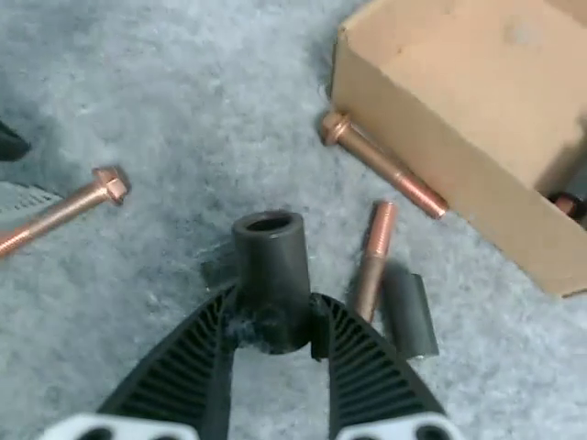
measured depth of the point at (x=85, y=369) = 6.7 inches.
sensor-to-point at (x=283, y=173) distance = 8.1 inches.
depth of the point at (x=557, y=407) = 6.8 inches.
